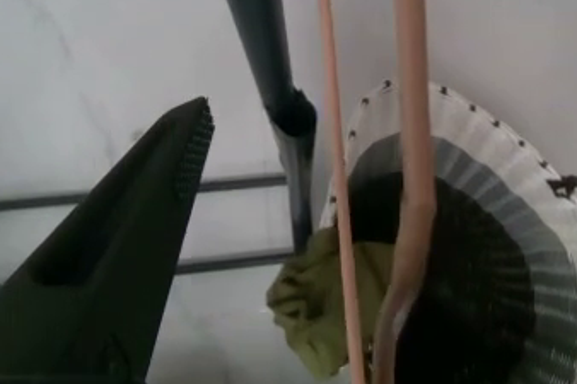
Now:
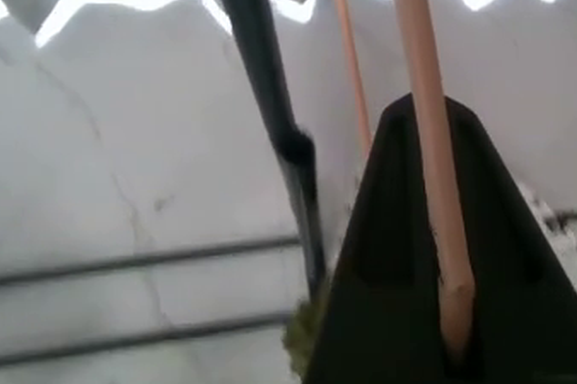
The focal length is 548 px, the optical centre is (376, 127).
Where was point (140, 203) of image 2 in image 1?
[116, 134]
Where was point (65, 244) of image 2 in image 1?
[36, 173]
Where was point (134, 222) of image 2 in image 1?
[109, 153]
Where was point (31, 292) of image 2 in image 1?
[0, 222]
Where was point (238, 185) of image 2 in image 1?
[220, 118]
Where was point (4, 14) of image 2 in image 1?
out of view
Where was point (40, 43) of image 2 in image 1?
out of view
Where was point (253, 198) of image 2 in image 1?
[236, 133]
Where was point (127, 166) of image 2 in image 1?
[101, 93]
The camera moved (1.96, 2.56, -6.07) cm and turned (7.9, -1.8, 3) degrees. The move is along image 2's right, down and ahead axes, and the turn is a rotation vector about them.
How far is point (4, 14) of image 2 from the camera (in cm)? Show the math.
Match in image 1: out of view, so can't triangulate
Depth by eye ~ 120.5 cm
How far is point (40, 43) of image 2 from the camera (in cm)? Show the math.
Match in image 1: out of view, so can't triangulate
Depth by eye ~ 119.0 cm
